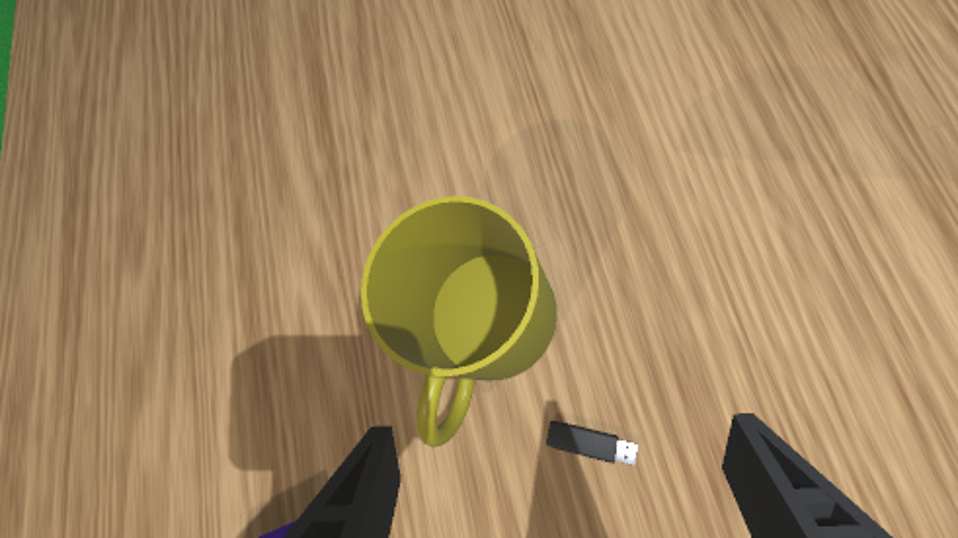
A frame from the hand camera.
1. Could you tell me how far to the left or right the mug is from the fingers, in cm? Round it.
5 left
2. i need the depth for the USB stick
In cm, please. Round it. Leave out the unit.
30
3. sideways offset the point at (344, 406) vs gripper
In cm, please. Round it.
13 left
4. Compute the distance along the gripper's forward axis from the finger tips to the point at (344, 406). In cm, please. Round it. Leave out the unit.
17
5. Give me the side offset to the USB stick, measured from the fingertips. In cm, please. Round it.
3 right
